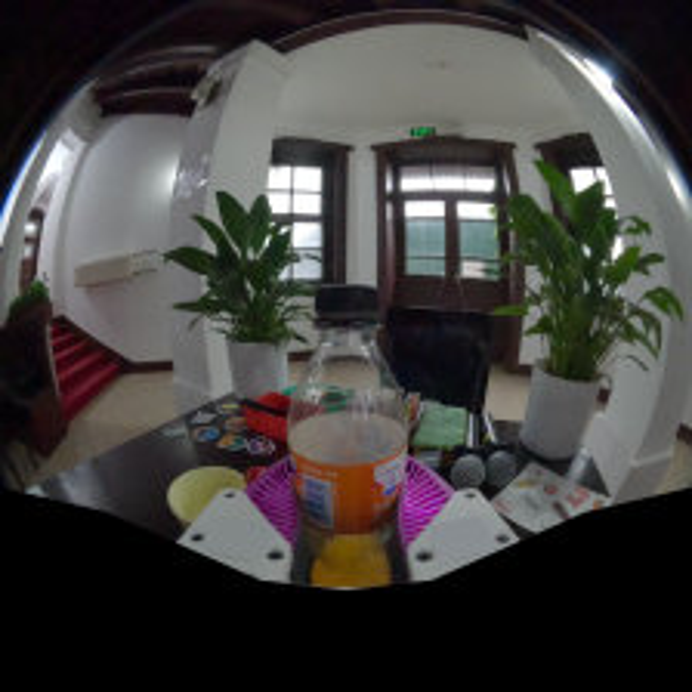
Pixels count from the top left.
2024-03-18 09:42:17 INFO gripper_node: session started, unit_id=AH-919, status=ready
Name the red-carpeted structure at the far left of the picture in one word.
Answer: Stairs
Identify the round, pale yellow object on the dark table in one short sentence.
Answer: It is a bowl.
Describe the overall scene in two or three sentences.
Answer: A wide fisheye view shows a dark table in a white-walled room, with an open purple gripper around a bottle in the foreground. Various small items are spread over the table, including a yellow bowl and some round stickers. Behind it are leafy plants in white pots, dark-framed windows and doors, and red-carpeted stairs on the left.
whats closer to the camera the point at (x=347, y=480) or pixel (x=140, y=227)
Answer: the point at (x=347, y=480)
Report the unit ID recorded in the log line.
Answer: The unit ID is AH-919.
